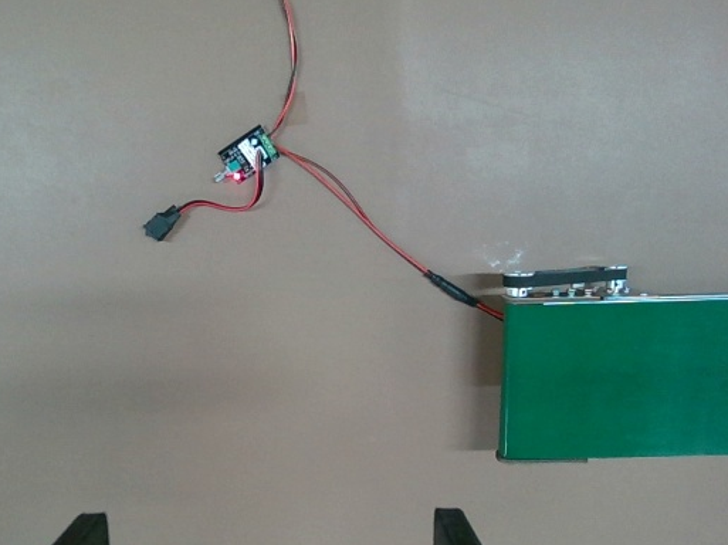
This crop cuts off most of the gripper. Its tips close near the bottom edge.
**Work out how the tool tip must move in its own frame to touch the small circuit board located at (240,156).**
5.6 centimeters to the left, then 18.1 centimeters up, then 37.3 centimeters forward

